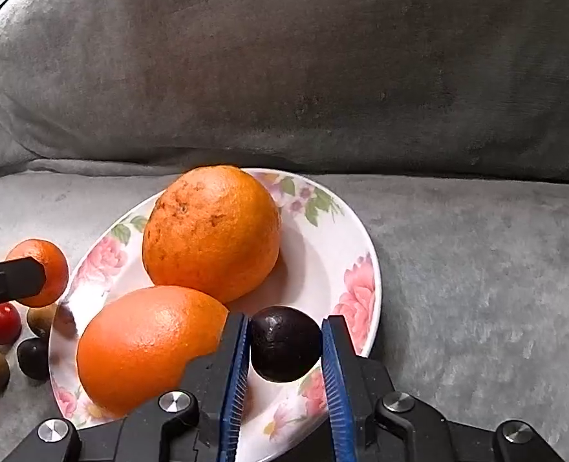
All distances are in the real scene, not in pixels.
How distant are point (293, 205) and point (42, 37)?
0.788 ft

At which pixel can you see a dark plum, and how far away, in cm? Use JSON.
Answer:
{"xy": [284, 344], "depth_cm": 11.1}

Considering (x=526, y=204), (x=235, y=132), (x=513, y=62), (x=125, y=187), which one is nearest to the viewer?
(x=513, y=62)

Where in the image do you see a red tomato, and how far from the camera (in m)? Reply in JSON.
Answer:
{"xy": [1, 324], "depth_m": 0.224}

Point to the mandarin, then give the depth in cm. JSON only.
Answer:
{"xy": [55, 274], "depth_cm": 17.6}

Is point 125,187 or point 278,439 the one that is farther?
point 125,187

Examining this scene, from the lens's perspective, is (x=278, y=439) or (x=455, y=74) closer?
(x=278, y=439)

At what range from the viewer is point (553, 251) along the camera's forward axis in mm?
179

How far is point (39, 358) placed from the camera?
203 mm

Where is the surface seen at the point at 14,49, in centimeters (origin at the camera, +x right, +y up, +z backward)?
(-23.2, 15.6, -25.8)

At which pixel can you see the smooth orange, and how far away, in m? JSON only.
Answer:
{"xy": [149, 344], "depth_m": 0.134}

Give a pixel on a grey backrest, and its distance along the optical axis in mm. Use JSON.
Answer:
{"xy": [343, 30], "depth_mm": 194}

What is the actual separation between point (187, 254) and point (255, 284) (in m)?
0.036

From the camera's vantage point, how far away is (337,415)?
84 millimetres

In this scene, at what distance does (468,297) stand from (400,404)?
123 mm

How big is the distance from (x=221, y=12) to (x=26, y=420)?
274mm

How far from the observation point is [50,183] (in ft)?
1.209

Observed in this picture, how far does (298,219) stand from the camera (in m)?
0.217

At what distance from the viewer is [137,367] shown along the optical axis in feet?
0.429

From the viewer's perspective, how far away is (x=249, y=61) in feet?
0.732

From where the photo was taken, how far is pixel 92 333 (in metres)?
0.151

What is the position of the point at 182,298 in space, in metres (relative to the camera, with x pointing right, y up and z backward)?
(-0.040, -0.026, -0.150)
